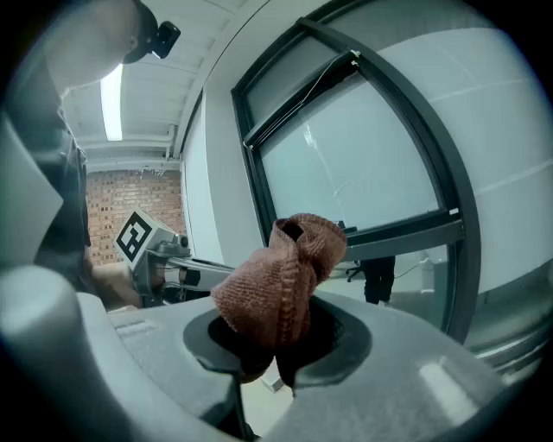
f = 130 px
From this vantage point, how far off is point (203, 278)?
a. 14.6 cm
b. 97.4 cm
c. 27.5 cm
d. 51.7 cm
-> a
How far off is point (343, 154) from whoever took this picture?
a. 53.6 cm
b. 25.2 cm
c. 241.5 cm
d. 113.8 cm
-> a
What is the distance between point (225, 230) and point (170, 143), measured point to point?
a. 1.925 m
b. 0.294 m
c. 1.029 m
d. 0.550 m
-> a
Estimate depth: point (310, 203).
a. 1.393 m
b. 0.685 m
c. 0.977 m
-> b
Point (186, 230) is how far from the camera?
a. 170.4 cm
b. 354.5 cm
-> a
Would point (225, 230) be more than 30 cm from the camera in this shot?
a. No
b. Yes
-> b
